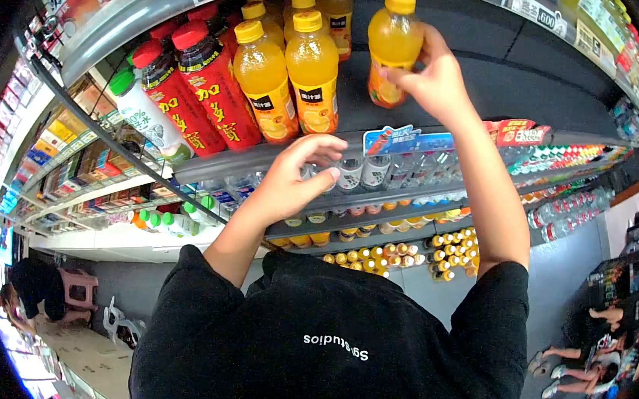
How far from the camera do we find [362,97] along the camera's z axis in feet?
1.261

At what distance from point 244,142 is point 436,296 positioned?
1495 millimetres

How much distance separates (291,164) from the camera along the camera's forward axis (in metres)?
0.263

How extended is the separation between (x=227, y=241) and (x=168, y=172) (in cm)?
20.9

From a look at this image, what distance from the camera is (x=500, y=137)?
0.374 meters

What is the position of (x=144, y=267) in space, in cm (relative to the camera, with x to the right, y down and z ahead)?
(-137.6, 53.1, 139.7)

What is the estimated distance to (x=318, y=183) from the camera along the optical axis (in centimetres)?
26.1

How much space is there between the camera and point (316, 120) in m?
0.324

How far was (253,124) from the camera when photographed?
33.3 centimetres

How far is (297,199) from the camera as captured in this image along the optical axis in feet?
0.857

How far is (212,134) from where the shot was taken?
1.079ft

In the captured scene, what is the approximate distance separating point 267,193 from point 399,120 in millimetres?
248

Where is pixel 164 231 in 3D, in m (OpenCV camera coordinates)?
(-0.557, 0.116, 0.706)

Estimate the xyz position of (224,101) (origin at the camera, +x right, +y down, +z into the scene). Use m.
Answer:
(-0.122, -0.125, 0.264)

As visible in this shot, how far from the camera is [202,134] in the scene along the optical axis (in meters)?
0.320
